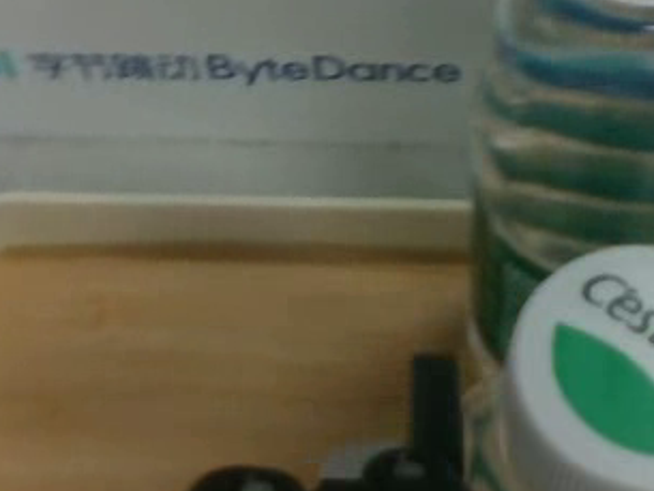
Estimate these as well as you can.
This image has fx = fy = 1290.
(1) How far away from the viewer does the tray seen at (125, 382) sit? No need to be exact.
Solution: The tray seen at (125, 382) sits about 37 cm away.
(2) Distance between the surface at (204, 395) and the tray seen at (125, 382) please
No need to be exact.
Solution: approx 2 cm
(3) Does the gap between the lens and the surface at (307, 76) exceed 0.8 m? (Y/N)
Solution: N
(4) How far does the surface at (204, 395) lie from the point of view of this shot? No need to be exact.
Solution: 37 cm or so.
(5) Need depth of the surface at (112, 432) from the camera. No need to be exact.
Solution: It's roughly 37 cm from the lens.
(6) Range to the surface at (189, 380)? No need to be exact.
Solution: 37 cm from the camera.
